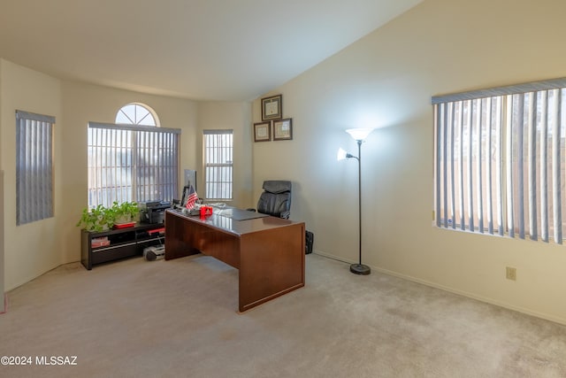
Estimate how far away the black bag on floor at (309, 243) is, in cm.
389.8
